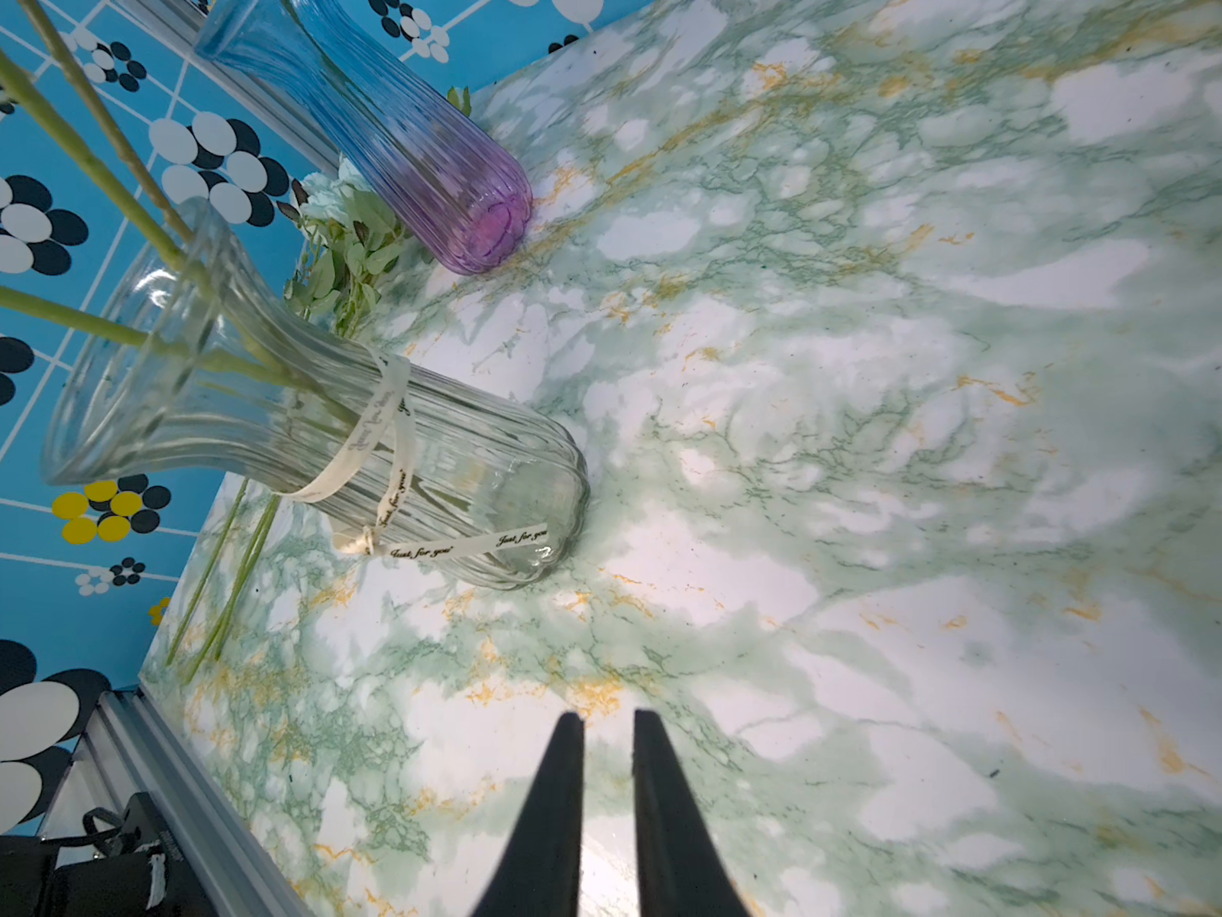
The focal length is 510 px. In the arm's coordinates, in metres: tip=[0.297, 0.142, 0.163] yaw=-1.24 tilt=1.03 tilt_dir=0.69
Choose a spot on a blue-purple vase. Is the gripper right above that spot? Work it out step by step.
Blue-purple vase: pixel (387, 135)
Spot straight below the gripper: (784, 732)
Error right in the image ≈ -0.194 m
Error up in the image ≈ 0.351 m
Image right, in the arm's axes = (cos(yaw), sin(yaw)) = (cos(-1.24), sin(-1.24)) = (0.325, -0.946)
Image up, in the arm's axes = (-sin(yaw), cos(yaw)) = (0.946, 0.325)
Move = error right · image right + error up · image up = -0.194 · (0.325, -0.946) + 0.351 · (0.946, 0.325) = (0.269, 0.298) m
Target = tip + move = (0.297, 0.142) + (0.269, 0.298) = (0.566, 0.440) m
Length of the move = √(0.269² + 0.298²) = 0.401 m
Lined up (within 0.02 m)? 0.401 ≥ 0.02, so no
